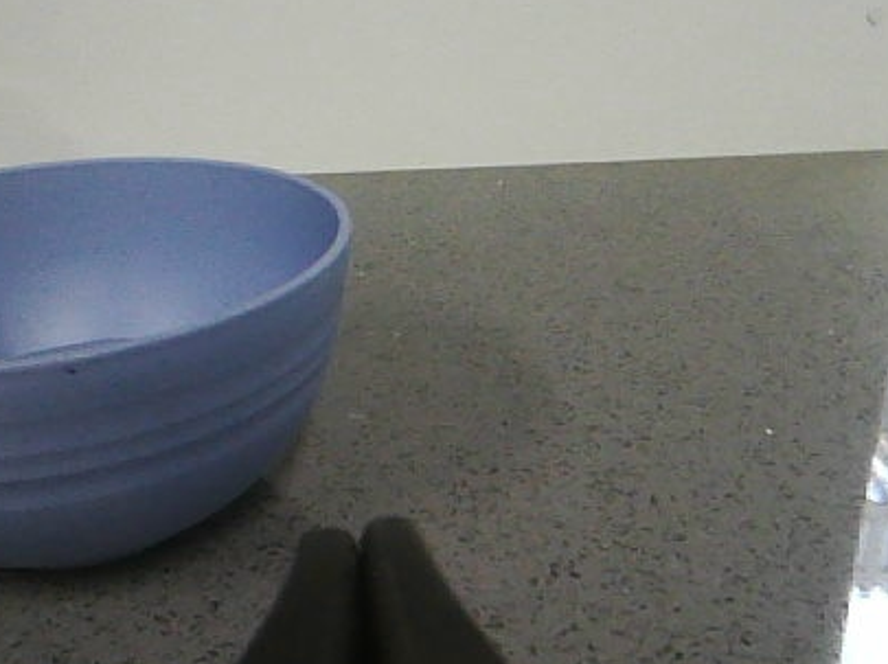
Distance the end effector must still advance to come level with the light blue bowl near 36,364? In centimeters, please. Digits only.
8.5
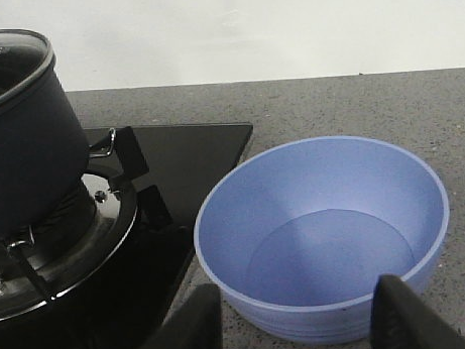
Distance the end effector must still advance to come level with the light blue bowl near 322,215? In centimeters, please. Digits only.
23.6
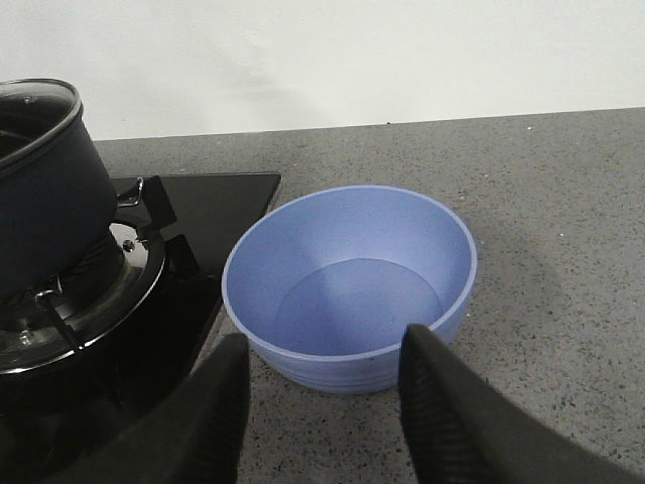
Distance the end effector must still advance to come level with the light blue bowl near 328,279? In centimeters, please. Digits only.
22.7
